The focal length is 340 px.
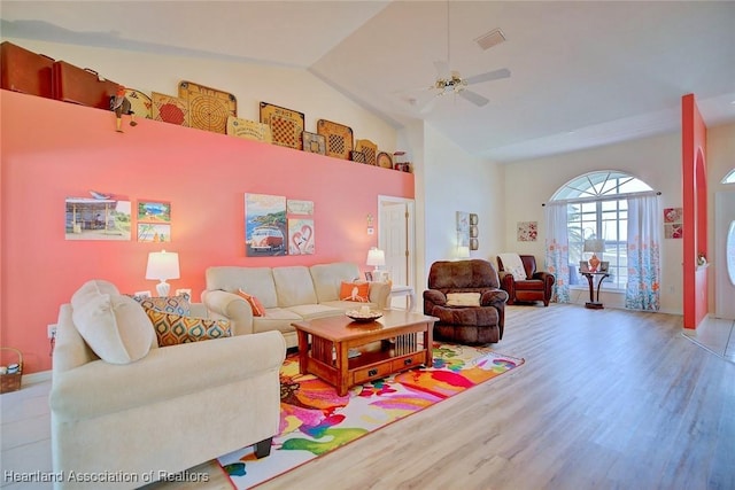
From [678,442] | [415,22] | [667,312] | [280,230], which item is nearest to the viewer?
[678,442]

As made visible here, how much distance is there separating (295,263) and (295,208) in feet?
2.67

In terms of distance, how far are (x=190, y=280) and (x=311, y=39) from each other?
346 cm

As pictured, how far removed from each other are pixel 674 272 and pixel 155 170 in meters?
8.29

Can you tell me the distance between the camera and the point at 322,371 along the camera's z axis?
9.98 feet

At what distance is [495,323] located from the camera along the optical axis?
4117mm

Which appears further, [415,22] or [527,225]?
[527,225]

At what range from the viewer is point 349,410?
256 cm

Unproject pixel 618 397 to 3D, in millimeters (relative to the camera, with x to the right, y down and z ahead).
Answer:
(2016, 1227, 2758)

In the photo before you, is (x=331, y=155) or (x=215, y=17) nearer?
(x=215, y=17)

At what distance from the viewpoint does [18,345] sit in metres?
3.10

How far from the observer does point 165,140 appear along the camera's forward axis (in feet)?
13.0

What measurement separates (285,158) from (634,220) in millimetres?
6425

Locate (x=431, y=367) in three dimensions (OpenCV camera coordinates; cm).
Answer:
(63, 122, 342)

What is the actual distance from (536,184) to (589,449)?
6.89 metres

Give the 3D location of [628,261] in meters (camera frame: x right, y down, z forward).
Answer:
(4.98, 0.31, 6.55)

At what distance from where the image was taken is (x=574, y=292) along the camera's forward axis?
7.31 m

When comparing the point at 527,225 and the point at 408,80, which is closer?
the point at 408,80

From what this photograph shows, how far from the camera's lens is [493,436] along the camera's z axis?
87.0 inches

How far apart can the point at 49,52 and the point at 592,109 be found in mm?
6904

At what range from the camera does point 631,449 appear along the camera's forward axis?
2.07m

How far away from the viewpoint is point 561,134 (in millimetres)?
6094

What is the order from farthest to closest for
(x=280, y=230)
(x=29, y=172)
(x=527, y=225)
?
(x=527, y=225) → (x=280, y=230) → (x=29, y=172)
